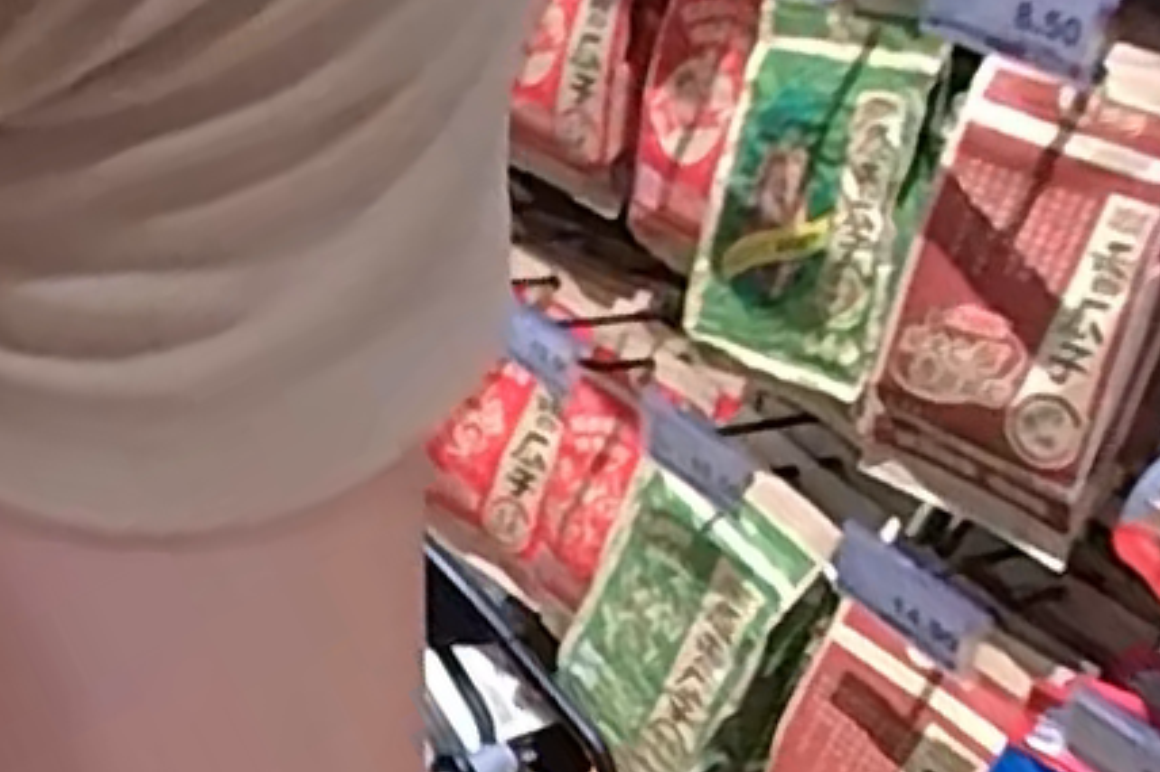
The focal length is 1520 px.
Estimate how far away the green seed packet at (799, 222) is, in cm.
86.4
